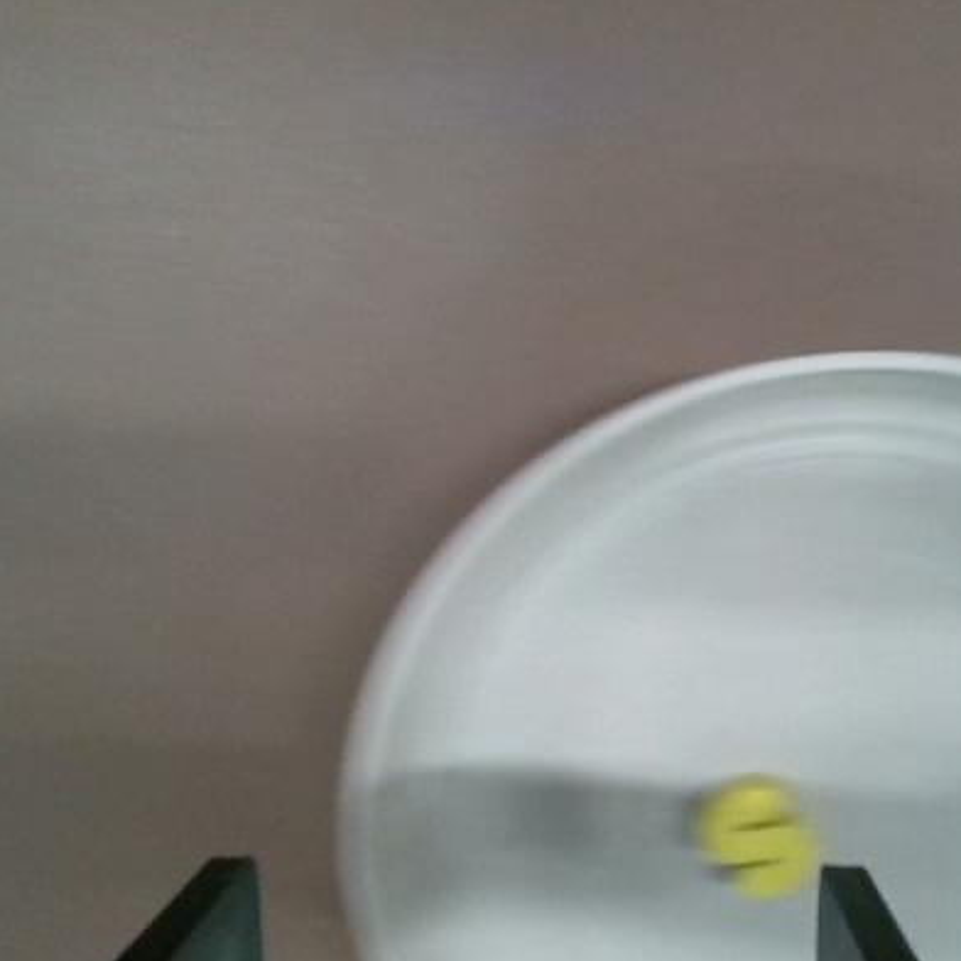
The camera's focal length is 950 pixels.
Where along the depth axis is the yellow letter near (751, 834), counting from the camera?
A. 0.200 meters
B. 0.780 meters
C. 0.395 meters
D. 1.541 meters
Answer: A
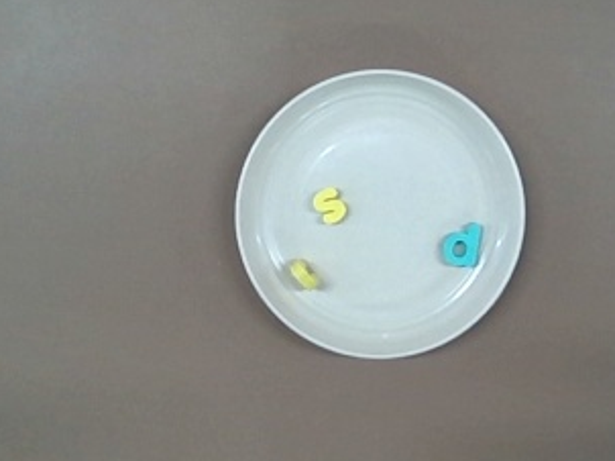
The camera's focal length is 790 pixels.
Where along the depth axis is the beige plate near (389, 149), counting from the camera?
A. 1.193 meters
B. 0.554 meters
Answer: B
